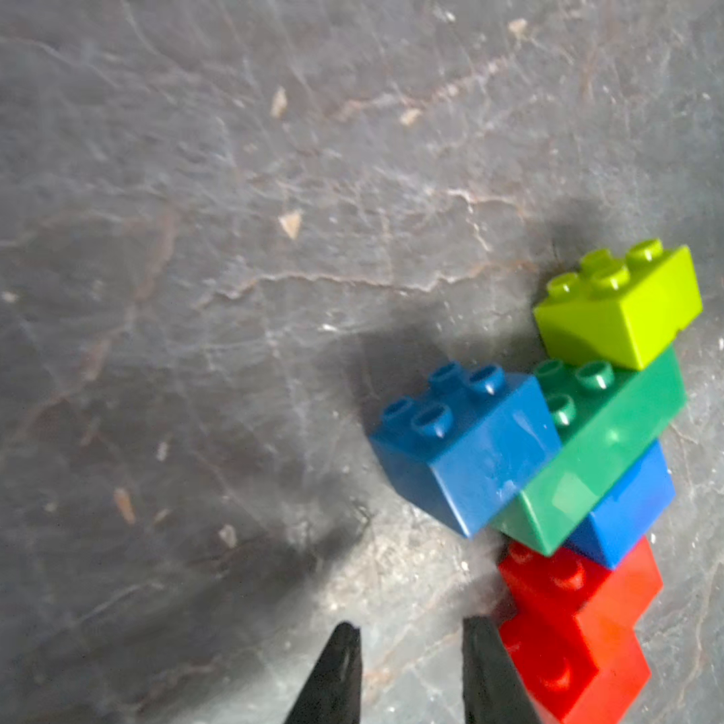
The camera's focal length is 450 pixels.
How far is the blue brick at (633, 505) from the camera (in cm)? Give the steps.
Actual span ≈ 3.5 cm
Edges: (587, 557), (667, 467)
Span in the image = √((667 - 587)² + (557 - 467)²) = 120 px
Depth = focal length × actual span / span in the image = 450 × 3.5 / 120 = 13.1 cm
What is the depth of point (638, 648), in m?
0.134
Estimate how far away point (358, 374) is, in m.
0.115
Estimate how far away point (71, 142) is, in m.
0.083
